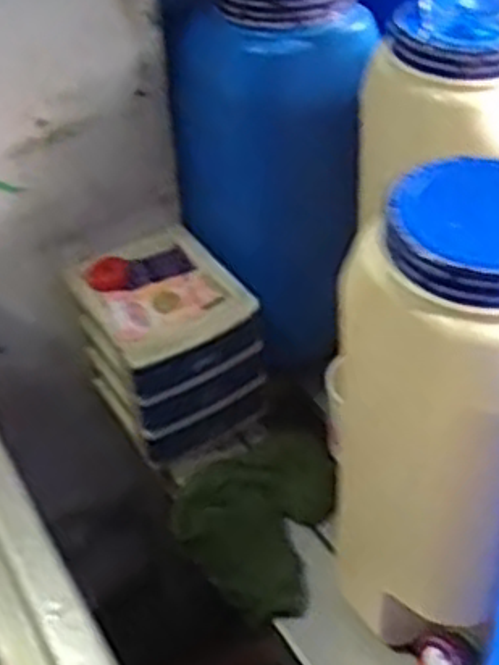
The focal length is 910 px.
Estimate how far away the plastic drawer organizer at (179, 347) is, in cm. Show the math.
Opposite edges: (137, 241), (217, 444)
Real span ≈ 22.4 cm
Apparent span = √((217 - 137)² + (444 - 241)²) = 218 px
Distance = focal length · real span / apparent span = 910 · 22.4 / 218 = 93.5 cm
